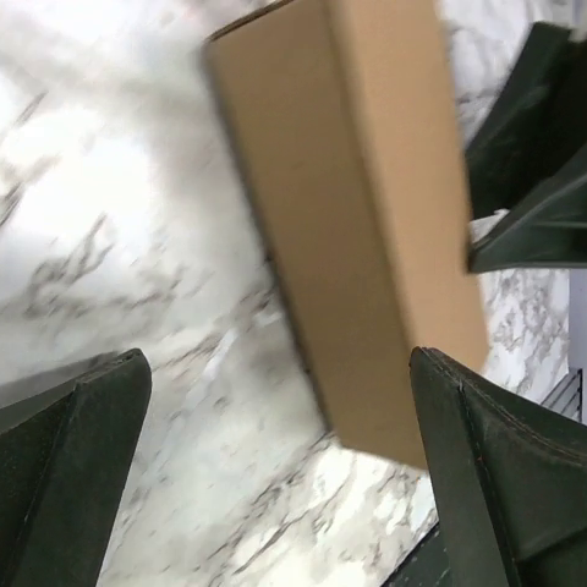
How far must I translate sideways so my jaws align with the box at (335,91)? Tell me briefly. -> 0.7 in to the right to line up with the box at (335,91).
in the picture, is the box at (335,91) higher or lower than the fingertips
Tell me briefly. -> In the picture, the box at (335,91) appears higher than the fingertips.
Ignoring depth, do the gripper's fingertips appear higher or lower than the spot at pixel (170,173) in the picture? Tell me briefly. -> In the picture, the gripper's fingertips appear lower than the spot at pixel (170,173).
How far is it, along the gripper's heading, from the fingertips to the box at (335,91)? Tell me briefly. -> 2.3 in more.
